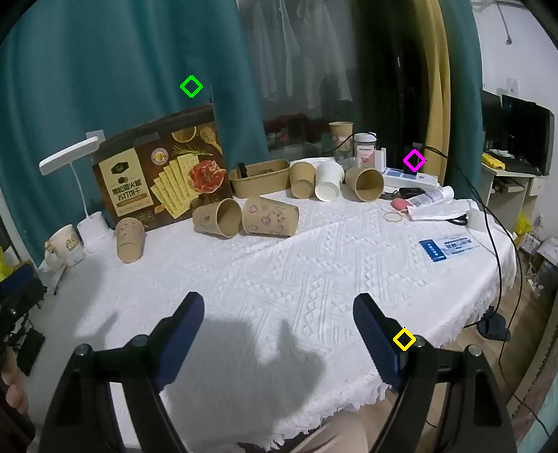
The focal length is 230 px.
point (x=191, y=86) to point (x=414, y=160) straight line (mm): 618
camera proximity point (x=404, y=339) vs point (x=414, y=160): point (x=404, y=339)
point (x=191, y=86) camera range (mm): 496
